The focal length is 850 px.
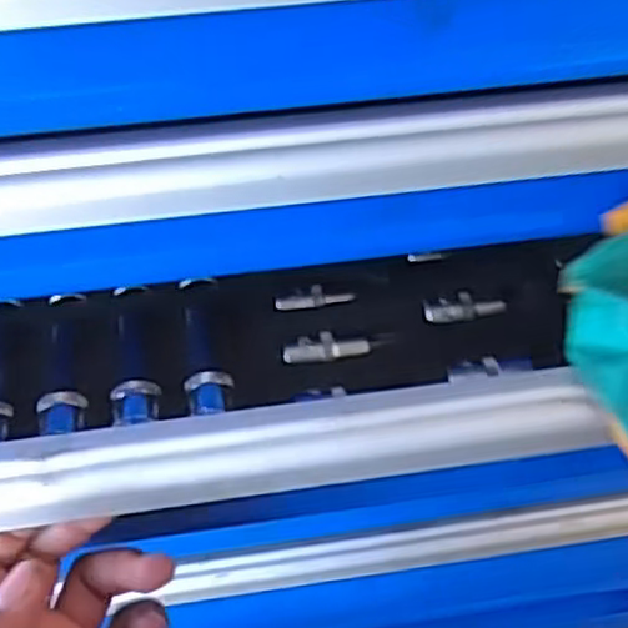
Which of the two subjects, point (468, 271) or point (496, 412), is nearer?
point (496, 412)

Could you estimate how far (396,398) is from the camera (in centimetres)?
33.9

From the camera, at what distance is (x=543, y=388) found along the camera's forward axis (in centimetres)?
32.9

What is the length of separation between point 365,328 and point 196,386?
81 mm

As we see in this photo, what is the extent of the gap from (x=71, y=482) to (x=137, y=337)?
0.096 m

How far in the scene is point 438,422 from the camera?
1.070 ft

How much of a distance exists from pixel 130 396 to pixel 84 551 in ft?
0.216

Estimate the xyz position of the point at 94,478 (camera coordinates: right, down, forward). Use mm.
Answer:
(-80, 60, 311)

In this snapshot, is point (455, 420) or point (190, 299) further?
point (190, 299)

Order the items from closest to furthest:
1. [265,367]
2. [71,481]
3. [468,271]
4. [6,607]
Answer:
[6,607] < [71,481] < [265,367] < [468,271]

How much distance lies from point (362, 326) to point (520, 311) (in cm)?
7.4

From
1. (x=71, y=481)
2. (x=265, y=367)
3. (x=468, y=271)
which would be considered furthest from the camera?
(x=468, y=271)

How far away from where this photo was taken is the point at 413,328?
15.48 inches

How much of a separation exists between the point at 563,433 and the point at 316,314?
0.423ft

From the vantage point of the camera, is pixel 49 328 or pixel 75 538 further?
pixel 49 328

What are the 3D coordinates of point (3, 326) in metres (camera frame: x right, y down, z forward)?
(-0.146, 0.006, 0.399)

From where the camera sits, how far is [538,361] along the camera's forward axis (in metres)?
0.374

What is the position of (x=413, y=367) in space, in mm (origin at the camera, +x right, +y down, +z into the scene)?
(44, 24, 377)

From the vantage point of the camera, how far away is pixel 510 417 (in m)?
0.328

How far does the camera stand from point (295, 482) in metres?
0.323

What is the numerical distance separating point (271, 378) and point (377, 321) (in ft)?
0.192

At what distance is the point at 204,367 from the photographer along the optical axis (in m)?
0.379

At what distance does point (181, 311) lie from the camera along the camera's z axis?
1.322 ft
